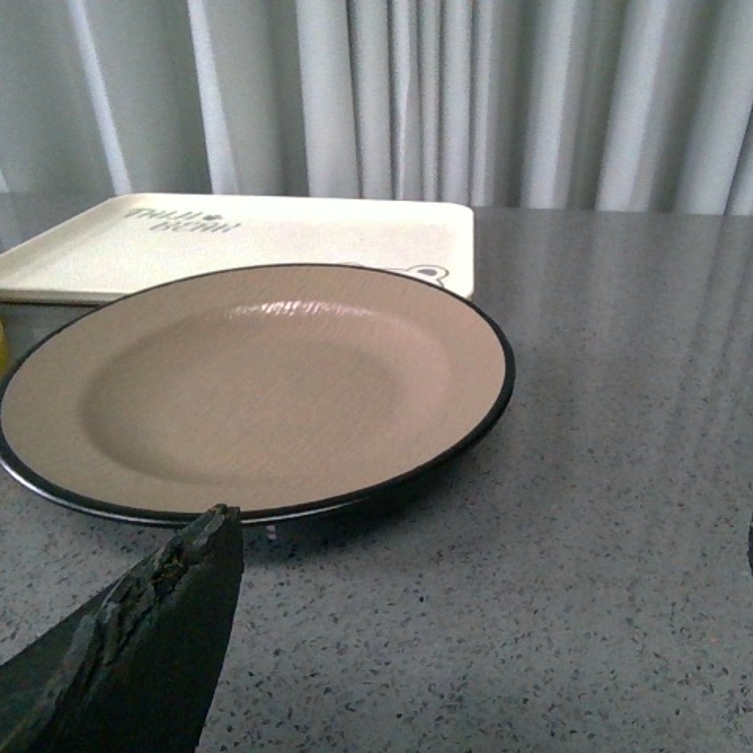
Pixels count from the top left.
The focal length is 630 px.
By how much should the gripper move forward to bring its tips level with the plate located at (286,391)? Give it in inches. Reply in plain English.

The remaining forward travel before the fingers are even with the plate located at (286,391) is 7.9in.

how far left or right do the fingers have to go to be in line with the plate located at (286,391)
Give it in inches. Reply in plain English.

Seen from the wrist camera, the plate located at (286,391) is offset from the fingertips by 3.3in left.

